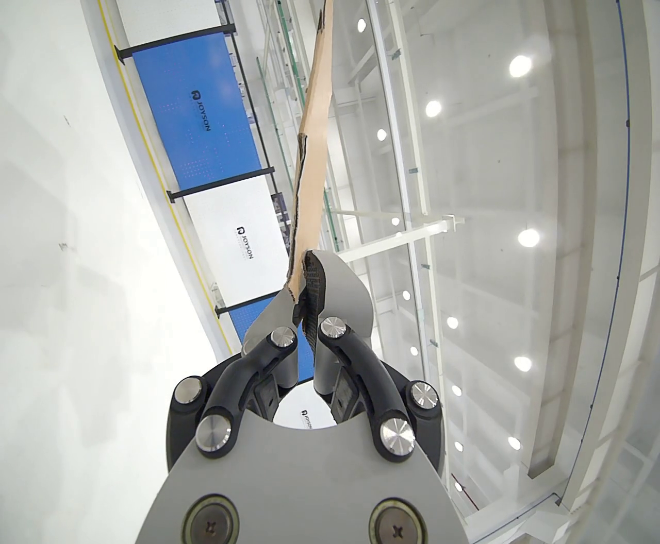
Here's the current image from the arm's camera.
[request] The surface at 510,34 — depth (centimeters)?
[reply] It's about 225.0 cm away.
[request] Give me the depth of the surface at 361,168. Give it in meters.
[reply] Estimated at 4.692 m.
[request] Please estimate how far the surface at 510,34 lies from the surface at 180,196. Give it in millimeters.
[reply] About 3951 mm.
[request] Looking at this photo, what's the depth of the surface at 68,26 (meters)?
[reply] Roughly 0.293 m from the viewpoint.
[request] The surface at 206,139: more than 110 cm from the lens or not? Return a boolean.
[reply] True
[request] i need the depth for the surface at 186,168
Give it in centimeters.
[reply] I'd estimate 266.9 cm.
